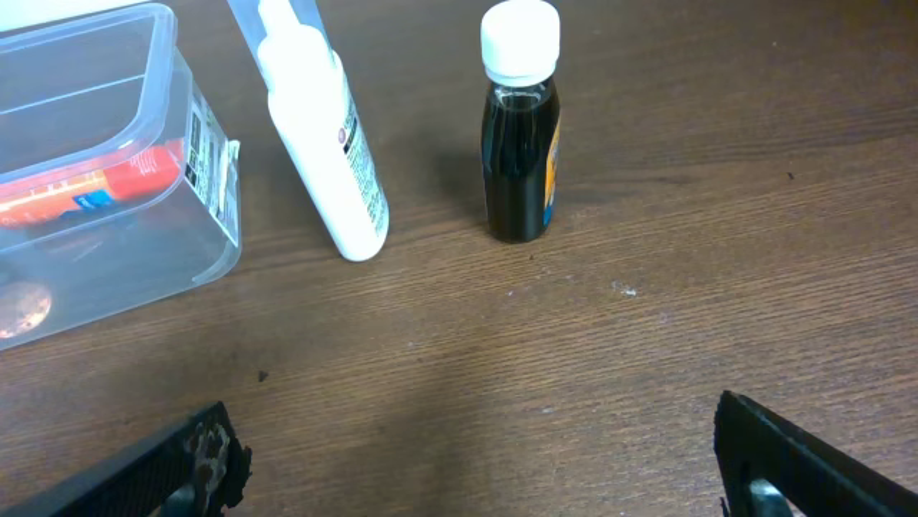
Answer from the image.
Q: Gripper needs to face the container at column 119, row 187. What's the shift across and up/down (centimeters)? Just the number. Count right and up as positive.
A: [-14.1, 1.8]
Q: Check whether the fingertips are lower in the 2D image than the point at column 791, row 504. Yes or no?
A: No
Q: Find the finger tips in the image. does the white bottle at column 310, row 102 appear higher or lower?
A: Higher
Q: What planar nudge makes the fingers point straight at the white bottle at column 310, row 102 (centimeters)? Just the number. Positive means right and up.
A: [-5.8, 5.0]
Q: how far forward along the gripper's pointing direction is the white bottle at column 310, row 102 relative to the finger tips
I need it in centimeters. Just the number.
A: 11.9
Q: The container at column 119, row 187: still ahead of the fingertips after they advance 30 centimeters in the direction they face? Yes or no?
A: No
